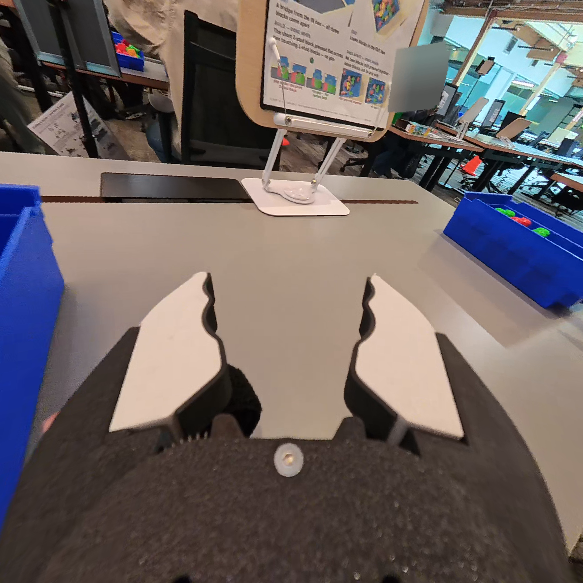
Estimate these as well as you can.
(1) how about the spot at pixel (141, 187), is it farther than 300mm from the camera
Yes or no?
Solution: Yes.
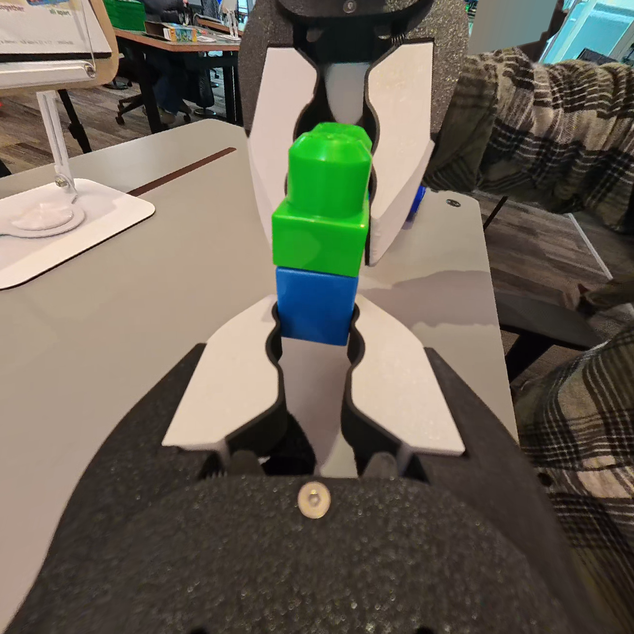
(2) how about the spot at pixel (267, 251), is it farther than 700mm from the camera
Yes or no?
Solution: No.
